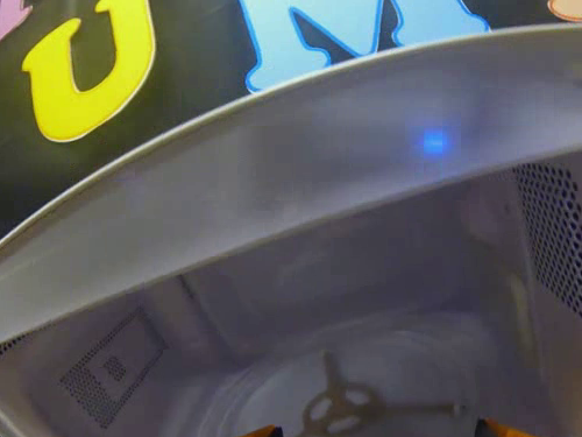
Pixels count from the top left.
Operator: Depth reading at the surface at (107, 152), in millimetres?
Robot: 534 mm
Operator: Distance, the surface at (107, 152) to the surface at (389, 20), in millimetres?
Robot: 451 mm
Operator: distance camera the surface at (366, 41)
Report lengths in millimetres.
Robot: 463 mm
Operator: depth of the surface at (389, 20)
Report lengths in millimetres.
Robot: 451 mm
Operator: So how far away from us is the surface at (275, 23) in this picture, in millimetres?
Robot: 475 mm
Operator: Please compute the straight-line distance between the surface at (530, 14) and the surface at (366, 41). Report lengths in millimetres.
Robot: 252 mm
